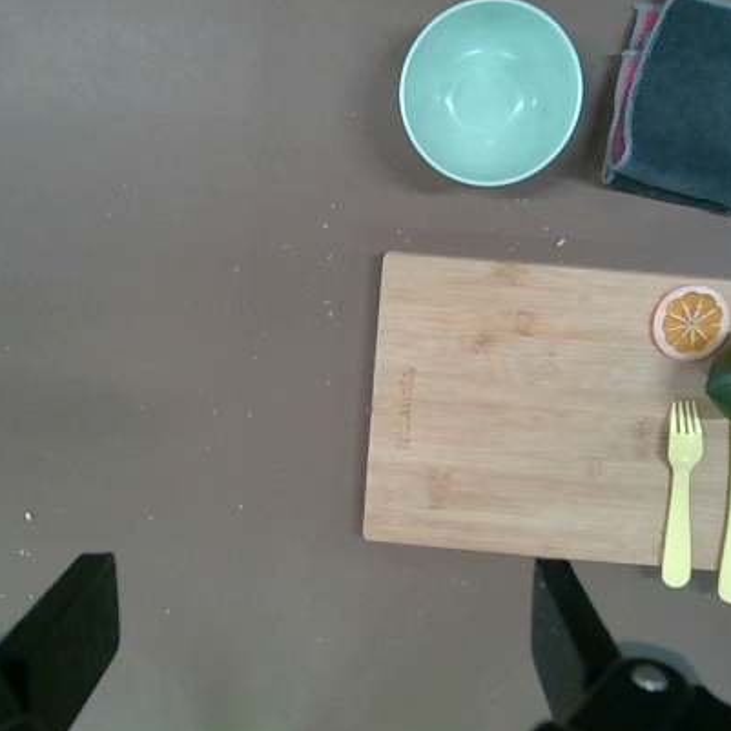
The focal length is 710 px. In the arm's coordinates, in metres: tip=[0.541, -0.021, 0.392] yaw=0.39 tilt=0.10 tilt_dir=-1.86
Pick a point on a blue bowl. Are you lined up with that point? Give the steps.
Blue bowl: at (493, 82)
Spot straight below the gripper: (389, 301)
Offset right in the image: about 0.074 m
Offset up in the image: about 0.159 m
Image right, in the arm's axes = (cos(yaw), sin(yaw)) = (cos(0.39), sin(0.39)) = (0.925, 0.380)
Image up, in the arm's axes = (-sin(yaw), cos(yaw)) = (-0.380, 0.925)
Move = offset right * image right + offset up * image up = 0.074 * (0.925, 0.380) + 0.159 * (-0.380, 0.925) = (0.008, 0.175) m
New position = tip + move = (0.541, -0.021) + (0.008, 0.175) = (0.549, 0.154) m
Distance to move = sqrt(0.008^2 + 0.175^2) = 0.175 m
Lined up (within 0.02 m)? 0.175 >= 0.02, so no
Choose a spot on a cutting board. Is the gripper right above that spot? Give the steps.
Cutting board: at (525, 387)
Spot straight below the gripper: (389, 301)
Offset right in the image: about 0.104 m
Offset up in the image: about -0.067 m
Image right, in the arm's axes = (cos(yaw), sin(yaw)) = (cos(0.39), sin(0.39)) = (0.925, 0.380)
Image up, in the arm's axes = (-sin(yaw), cos(yaw)) = (-0.380, 0.925)
Move = offset right * image right + offset up * image up = 0.104 * (0.925, 0.380) + (-0.067) * (-0.380, 0.925) = (0.122, -0.022) m
New position = tip + move = (0.541, -0.021) + (0.122, -0.022) = (0.663, -0.043) m
Distance to move = sqrt(0.122^2 + (-0.022)^2) = 0.124 m
Lined up (within 0.02 m)? 0.124 >= 0.02, so no
